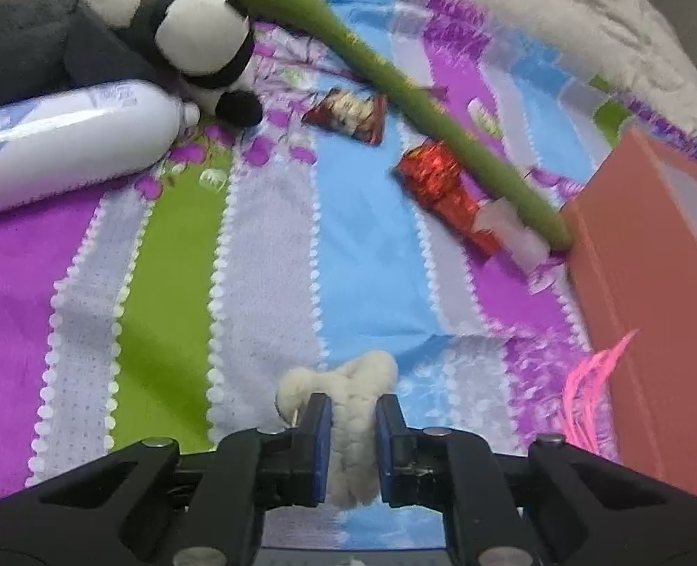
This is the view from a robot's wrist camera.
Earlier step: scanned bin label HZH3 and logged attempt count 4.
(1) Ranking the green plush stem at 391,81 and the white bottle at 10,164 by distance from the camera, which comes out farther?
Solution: the green plush stem
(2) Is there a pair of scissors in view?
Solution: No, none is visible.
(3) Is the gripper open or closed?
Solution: Partly open
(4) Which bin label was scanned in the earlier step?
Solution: HZH3
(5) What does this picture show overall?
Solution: A black gripper is positioned at a cream, woolly-looking object on a colourful striped cloth, with a white bottle, a black-and-white plush, shiny wrappers, a long green item and a salmon-pink box around it.
